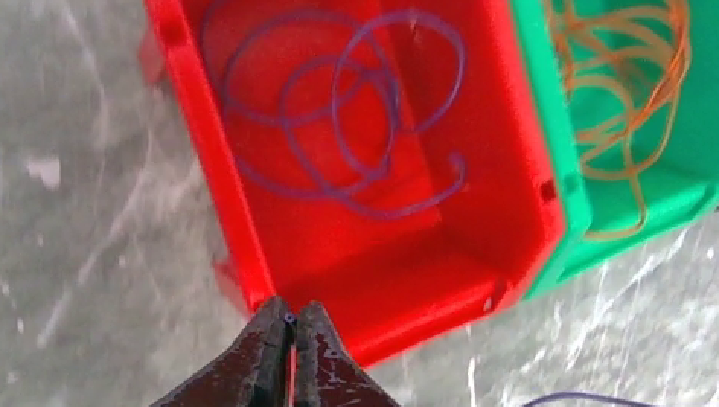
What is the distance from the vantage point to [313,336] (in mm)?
113

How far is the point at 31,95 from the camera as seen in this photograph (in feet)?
0.817

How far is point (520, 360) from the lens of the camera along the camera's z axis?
0.340 meters

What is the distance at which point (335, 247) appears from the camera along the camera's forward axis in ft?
0.973

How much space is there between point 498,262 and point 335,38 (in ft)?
0.393

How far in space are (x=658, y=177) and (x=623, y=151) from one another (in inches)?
1.10

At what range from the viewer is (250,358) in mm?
102

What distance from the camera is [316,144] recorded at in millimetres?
291

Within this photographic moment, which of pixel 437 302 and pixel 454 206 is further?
pixel 454 206

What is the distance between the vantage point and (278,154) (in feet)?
0.933

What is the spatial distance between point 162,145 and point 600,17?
0.201 meters

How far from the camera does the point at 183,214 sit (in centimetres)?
27.3

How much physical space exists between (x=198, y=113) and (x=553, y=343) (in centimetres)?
23.6

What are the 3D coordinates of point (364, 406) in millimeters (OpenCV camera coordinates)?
(1, 26, 84)

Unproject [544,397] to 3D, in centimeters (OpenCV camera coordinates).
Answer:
(9.7, 10.2, 34.7)

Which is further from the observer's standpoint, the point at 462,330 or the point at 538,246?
the point at 462,330

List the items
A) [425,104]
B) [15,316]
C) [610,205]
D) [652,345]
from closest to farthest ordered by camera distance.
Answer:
[15,316], [425,104], [610,205], [652,345]

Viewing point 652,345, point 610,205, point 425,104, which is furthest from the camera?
point 652,345

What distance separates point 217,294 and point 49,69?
0.113 m

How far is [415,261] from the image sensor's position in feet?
0.982

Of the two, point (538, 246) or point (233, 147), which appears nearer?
point (538, 246)

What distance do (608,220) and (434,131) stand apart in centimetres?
8.9

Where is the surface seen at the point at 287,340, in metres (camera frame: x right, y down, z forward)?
(-0.013, 0.024, 0.113)
